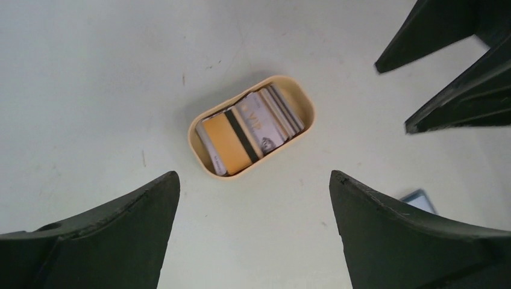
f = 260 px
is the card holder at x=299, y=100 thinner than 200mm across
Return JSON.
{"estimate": true}
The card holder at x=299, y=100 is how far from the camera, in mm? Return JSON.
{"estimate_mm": 411}
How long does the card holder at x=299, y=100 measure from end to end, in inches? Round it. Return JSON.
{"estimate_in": 7}
